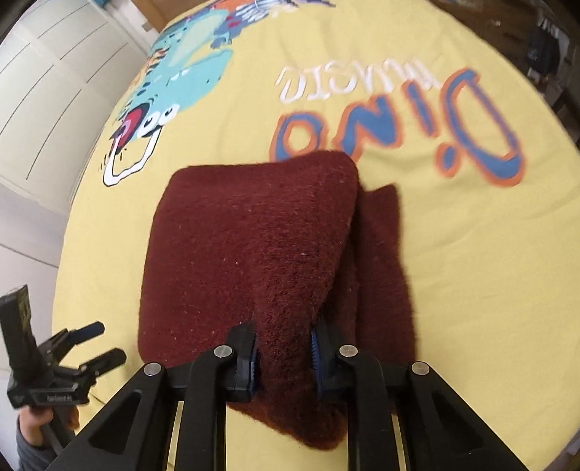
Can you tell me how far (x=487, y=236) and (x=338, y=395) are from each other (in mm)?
227

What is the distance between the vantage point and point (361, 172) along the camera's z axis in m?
0.245

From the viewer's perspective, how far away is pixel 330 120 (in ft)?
0.936

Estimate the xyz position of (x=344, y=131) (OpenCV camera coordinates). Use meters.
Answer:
(0.069, -0.132, 0.272)

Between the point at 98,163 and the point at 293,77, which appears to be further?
the point at 98,163

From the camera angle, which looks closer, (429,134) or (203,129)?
(429,134)

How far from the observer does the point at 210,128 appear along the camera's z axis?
0.365m

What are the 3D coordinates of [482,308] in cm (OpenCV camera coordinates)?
(18.7, 6.9, 16.3)

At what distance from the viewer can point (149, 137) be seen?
0.444 m

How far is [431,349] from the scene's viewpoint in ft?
0.559

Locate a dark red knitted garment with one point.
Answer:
(251, 250)

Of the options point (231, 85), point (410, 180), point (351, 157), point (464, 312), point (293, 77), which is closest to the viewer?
point (464, 312)

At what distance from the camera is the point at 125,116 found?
59.7 cm

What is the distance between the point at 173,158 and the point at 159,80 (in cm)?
53.5

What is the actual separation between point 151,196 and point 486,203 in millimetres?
488

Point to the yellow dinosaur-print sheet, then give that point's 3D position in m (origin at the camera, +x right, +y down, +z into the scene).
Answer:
[463, 270], at (0.169, 0.032, 0.182)

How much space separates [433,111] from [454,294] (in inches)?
9.36

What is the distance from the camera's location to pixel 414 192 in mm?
220

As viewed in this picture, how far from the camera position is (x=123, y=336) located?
0.951 ft
